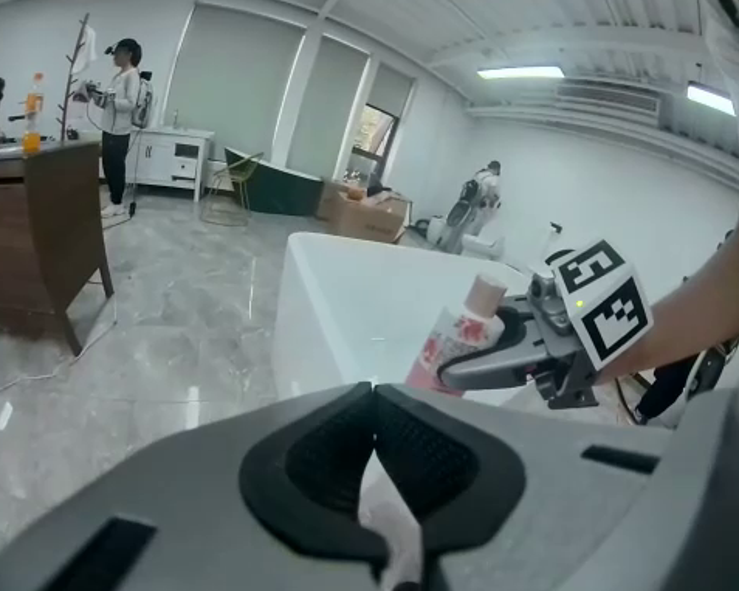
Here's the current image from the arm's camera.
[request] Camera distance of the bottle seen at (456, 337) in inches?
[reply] Roughly 8.1 in
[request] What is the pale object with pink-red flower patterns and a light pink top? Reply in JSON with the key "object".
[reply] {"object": "bottle"}
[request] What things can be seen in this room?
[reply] There are people wearing backpacks, a brown desk, bottles, a white cabinet, a chair, a cardboard box, a large white tub and handheld grippers.
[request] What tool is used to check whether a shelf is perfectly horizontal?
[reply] A spirit level
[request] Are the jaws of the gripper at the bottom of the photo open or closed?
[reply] The jaws look closed, with their tips meeting.
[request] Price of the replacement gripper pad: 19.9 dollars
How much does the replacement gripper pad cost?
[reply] The replacement gripper pad costs 19.9 dollars.
